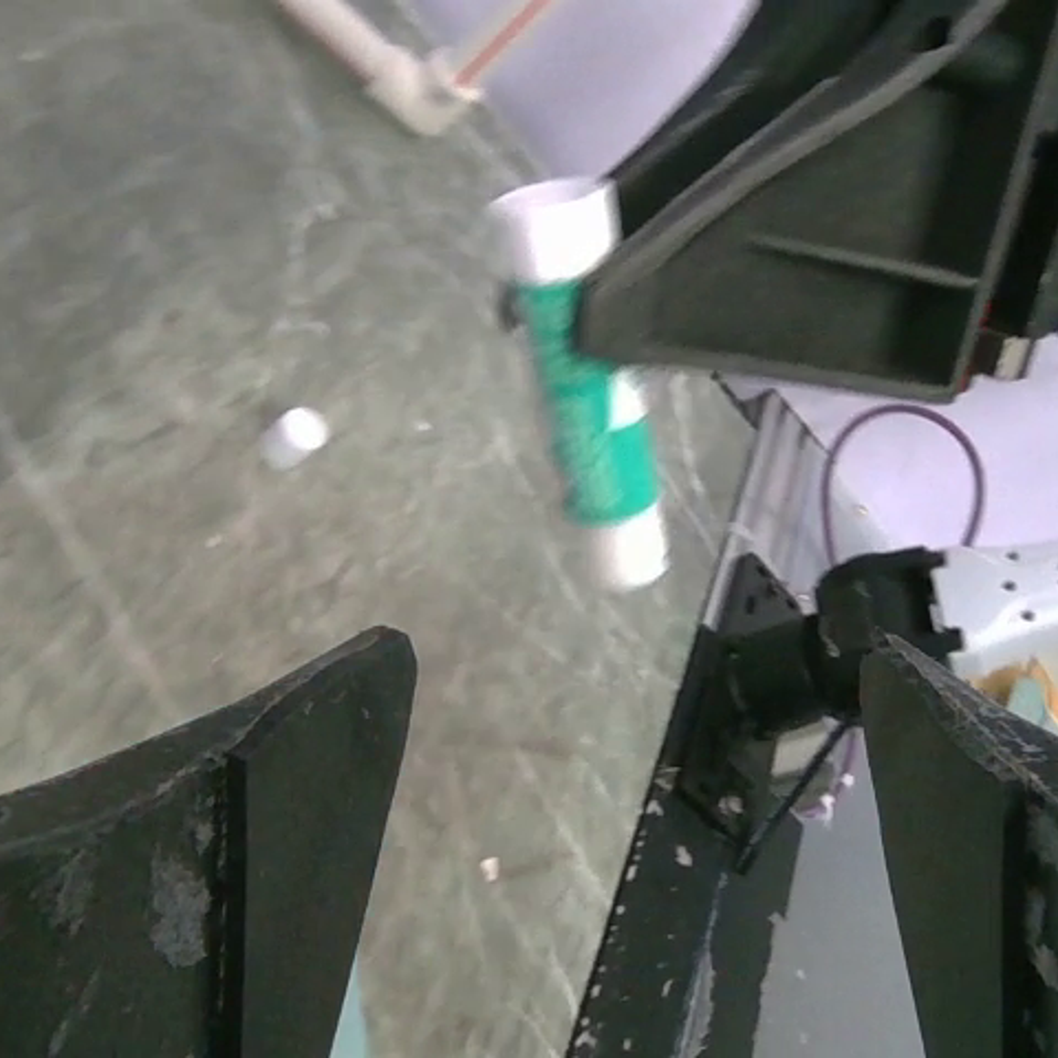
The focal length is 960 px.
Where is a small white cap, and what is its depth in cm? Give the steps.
Position in the image: (292, 439)
Endpoints: (263, 459), (323, 414)
Span in the image = sqrt((323 - 263)**2 + (459 - 414)**2) = 75 px
Actual span ~ 3.2 cm
Depth = focal length * actual span / span in the image = 960 * 3.2 / 75 = 41.0 cm
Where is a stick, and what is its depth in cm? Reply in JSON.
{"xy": [587, 419], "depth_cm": 16.7}
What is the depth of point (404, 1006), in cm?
36.8
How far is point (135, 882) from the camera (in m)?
0.07
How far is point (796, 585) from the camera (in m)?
0.72
